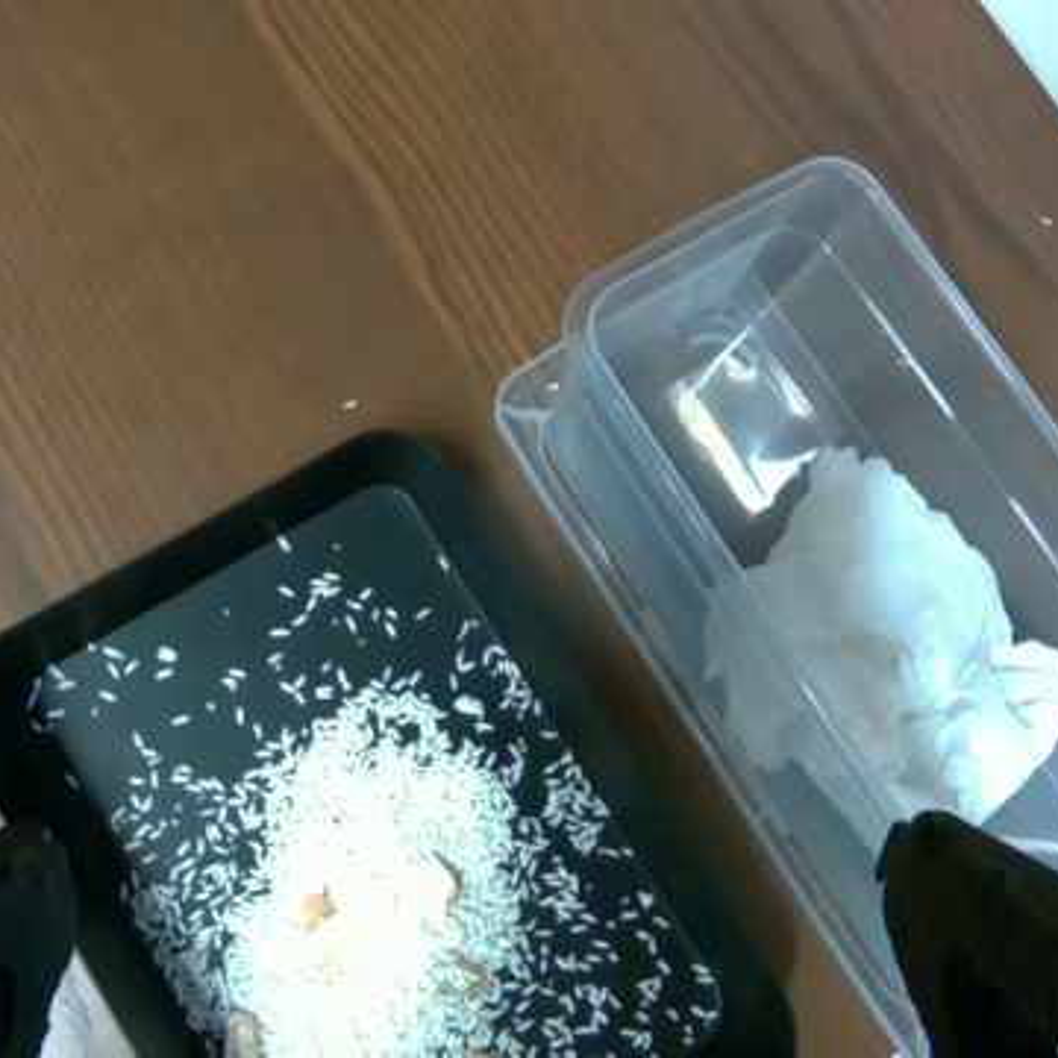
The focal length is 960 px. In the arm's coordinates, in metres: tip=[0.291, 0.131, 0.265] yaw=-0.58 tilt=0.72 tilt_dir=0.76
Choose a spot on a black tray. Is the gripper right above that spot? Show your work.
Black tray: pixel (409, 530)
Spot straight below the gripper: (325, 788)
Error right in the picture ≈ 0.029 m
Error up in the picture ≈ 0.102 m
Picture right, in the arm's axes = (cos(yaw), sin(yaw)) = (cos(-0.58), sin(-0.58)) = (0.836, -0.548)
Picture up, in the arm's axes = (-sin(yaw), cos(yaw)) = (0.548, 0.836)
Move = error right * picture right + error up * picture up = 0.029 * (0.836, -0.548) + 0.102 * (0.548, 0.836) = (0.080, 0.069) m
New position = tip + move = (0.291, 0.131) + (0.080, 0.069) = (0.371, 0.200) m
Distance to move = sqrt(0.080^2 + 0.069^2) = 0.106 m
Lined up (within 0.02 m)? 0.106 >= 0.02, so no
